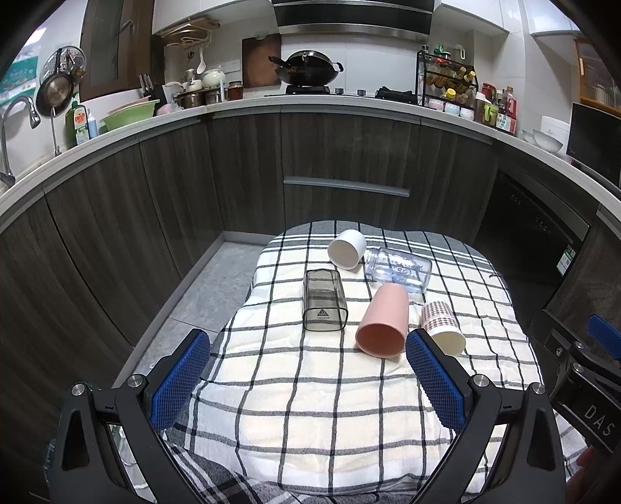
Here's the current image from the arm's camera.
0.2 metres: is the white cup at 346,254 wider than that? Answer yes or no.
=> no
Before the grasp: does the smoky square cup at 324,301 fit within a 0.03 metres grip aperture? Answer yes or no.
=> no
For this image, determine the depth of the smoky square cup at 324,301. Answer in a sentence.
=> Relative to the camera, the smoky square cup at 324,301 sits at a depth of 0.414 metres.
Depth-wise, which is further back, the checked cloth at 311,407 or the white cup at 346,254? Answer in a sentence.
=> In terms of distance to the camera, between the checked cloth at 311,407 and the white cup at 346,254 the larger belongs to the white cup.
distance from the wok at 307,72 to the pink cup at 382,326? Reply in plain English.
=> Straight-line distance, the wok at 307,72 to the pink cup at 382,326: 1.163 metres.
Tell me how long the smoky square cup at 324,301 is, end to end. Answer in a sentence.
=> Tip to tip, the smoky square cup at 324,301 measures about 0.106 metres.
